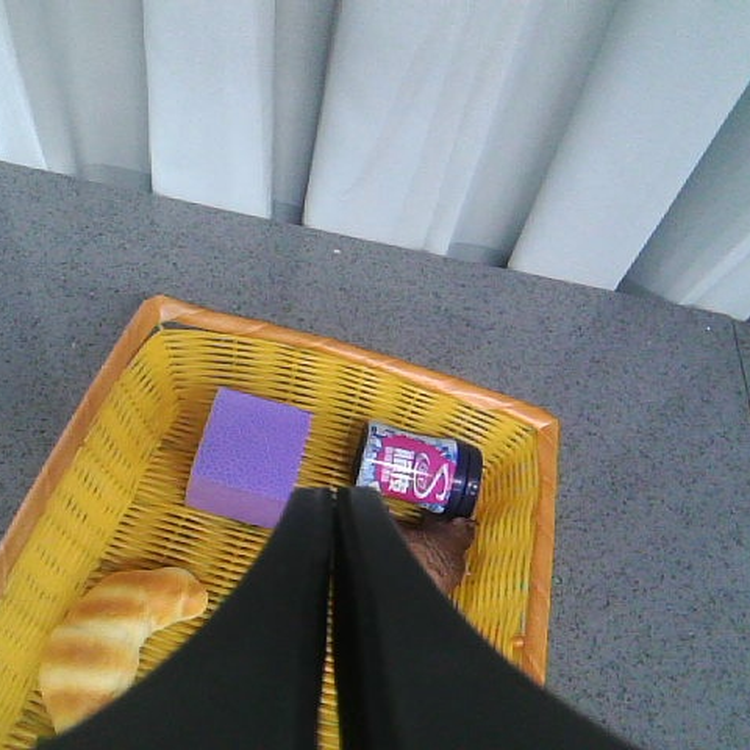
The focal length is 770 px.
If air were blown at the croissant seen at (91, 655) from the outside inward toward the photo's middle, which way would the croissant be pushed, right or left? right
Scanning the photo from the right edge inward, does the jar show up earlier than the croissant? yes
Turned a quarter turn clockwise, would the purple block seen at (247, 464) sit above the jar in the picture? yes
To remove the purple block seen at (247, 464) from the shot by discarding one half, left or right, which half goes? left
